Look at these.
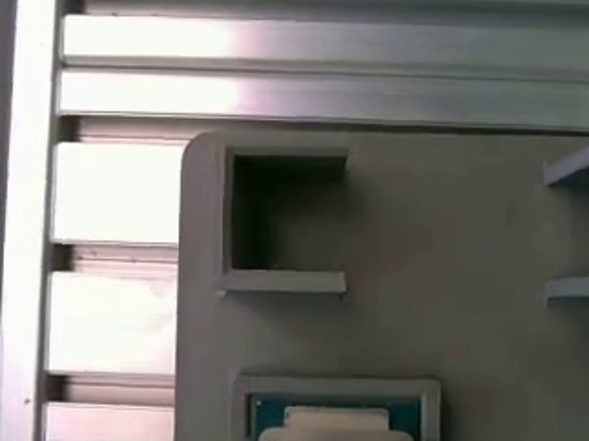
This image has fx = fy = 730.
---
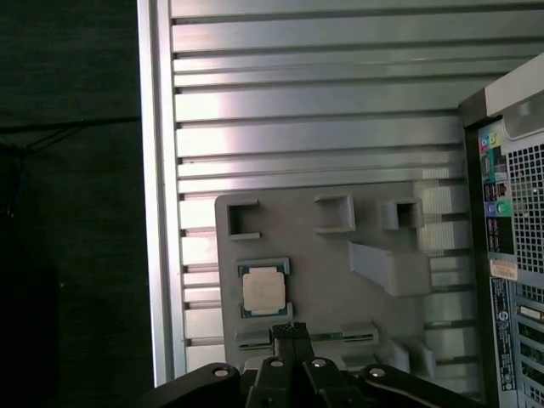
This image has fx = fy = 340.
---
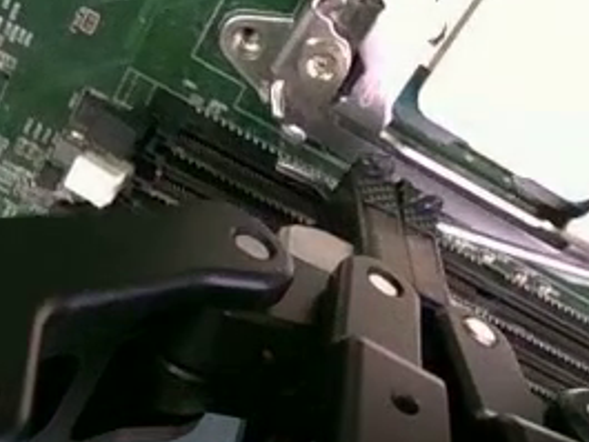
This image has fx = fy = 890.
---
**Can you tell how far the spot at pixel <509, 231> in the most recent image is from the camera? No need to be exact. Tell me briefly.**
Maybe 7 inches.

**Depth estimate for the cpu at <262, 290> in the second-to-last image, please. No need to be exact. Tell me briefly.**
Roughly 14 inches from the viewpoint.

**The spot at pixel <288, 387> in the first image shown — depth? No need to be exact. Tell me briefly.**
Maybe 8 inches.

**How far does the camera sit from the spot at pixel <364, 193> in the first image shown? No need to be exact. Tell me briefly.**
Roughly 8 inches.

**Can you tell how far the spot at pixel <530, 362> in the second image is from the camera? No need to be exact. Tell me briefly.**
13 inches, roughly.

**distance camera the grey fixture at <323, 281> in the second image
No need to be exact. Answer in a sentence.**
Its depth is about 14 inches.

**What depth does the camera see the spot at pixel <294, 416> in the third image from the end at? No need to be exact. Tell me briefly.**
8 inches or so.

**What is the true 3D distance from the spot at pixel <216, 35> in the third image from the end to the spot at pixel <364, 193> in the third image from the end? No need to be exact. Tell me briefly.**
Approximately 3 inches.

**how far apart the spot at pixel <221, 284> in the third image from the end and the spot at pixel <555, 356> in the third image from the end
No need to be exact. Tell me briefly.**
Around 4 inches, point to point.

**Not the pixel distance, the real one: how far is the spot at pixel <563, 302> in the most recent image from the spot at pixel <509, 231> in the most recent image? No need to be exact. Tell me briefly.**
Approximately 1 inch.

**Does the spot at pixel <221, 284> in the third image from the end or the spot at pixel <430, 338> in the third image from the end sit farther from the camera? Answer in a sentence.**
It would be the spot at pixel <430, 338> in the third image from the end.

